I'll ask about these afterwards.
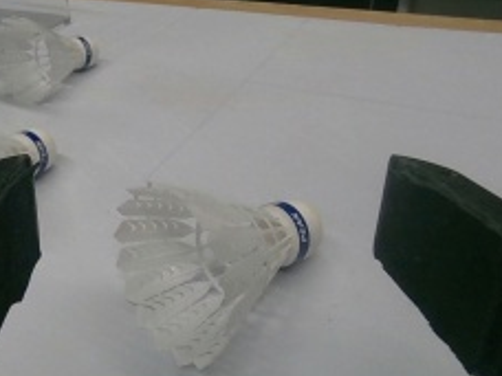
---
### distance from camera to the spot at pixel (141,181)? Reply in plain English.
It's roughly 25.3 centimeters from the lens.

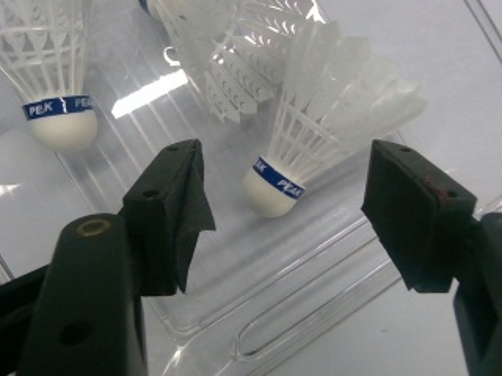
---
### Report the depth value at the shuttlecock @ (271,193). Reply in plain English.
The shuttlecock @ (271,193) sits about 14.4 centimeters away.

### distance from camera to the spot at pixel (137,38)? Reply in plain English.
Maybe 17.2 centimeters.

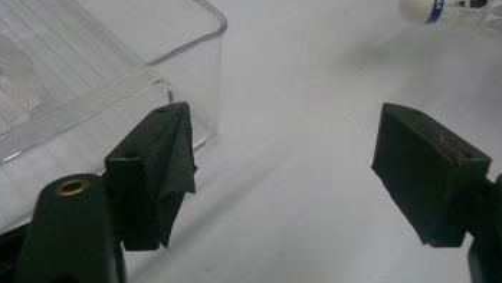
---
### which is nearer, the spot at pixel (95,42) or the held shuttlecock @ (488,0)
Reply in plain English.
The held shuttlecock @ (488,0) is nearer.

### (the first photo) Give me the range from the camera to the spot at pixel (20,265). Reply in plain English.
8.4 centimeters or so.

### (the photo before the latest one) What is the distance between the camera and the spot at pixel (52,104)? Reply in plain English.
The spot at pixel (52,104) sits about 13.8 centimeters away.

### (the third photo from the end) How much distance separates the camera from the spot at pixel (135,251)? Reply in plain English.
Approximately 18.7 centimeters.

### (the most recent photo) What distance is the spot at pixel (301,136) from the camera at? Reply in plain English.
Estimated at 20.5 centimeters.

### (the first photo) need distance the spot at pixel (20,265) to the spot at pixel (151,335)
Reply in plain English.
It comes to 10.2 centimeters.

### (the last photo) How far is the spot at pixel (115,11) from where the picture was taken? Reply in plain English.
25.6 centimeters, roughly.

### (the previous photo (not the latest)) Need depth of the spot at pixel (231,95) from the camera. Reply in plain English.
16.3 centimeters or so.

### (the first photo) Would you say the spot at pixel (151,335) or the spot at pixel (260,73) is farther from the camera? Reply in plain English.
Farther: the spot at pixel (260,73)

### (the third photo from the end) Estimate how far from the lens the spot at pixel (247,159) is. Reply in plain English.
27.2 centimeters from the camera.

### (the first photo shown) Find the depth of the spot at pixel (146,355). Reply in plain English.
17.0 centimeters or so.

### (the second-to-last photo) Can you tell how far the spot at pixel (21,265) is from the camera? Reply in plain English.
Around 16.5 centimeters.

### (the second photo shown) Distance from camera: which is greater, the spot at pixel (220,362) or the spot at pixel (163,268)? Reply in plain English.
The more distant is the spot at pixel (220,362).

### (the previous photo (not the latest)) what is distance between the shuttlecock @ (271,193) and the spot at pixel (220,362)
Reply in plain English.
Around 9.0 centimeters.

